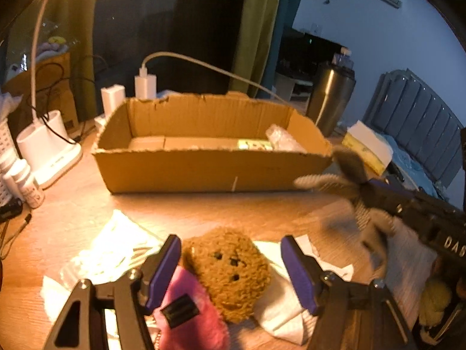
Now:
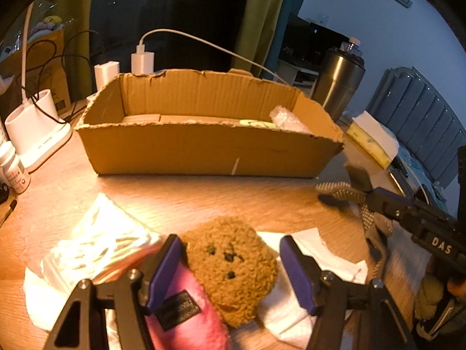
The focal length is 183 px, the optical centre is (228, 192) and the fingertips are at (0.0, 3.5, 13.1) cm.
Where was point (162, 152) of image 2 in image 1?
[169, 173]
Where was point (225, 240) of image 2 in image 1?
[230, 248]
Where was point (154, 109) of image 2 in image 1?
[158, 131]
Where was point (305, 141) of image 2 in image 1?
[296, 159]
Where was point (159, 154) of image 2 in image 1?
[167, 175]
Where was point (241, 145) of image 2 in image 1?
[239, 165]
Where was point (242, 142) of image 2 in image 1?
[239, 163]
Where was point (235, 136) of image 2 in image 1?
[232, 158]
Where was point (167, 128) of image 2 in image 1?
[173, 154]
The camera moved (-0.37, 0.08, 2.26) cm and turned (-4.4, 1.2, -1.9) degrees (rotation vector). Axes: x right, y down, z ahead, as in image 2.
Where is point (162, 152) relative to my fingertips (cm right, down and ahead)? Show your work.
Same point in image 1: (169, 173)
Lens distortion: small
With the camera's turn undone = (169, 173) rotated by (4.4, -1.2, 1.9) degrees = (165, 156)
Shift in y = 156 - 152 = 4 px, too small to triangulate
Depth by eye: about 14.5 cm
Right of the camera: about -5.6 cm
Down from the camera: about -3.4 cm
Offset = (right, down, depth) - fingertips = (-5.6, -3.4, 14.5) - (0.0, 3.5, 13.1) = (-5.6, -6.9, 1.4) cm
Between the fingers? no
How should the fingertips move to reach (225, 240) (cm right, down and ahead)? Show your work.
Same point in image 1: (230, 248)
Lens distortion: small
With the camera's turn undone = (230, 248) rotated by (4.4, -1.2, 1.9) degrees = (225, 233)
Shift in y = 233 - 240 = -7 px, too small to triangulate
Depth by eye: about 10.8 cm
Right of the camera = (x - centre x) * depth / focal length = (225 - 228) * 10.8 / 183 = -0.2 cm
Down from the camera = (y - centre y) * depth / focal length = (240 - 192) * 10.8 / 183 = 2.8 cm
Offset = (right, down, depth) - fingertips = (-0.2, 2.8, 10.8) - (0.0, 3.5, 13.1) = (-0.2, -0.7, -2.3) cm
Between the fingers? maybe
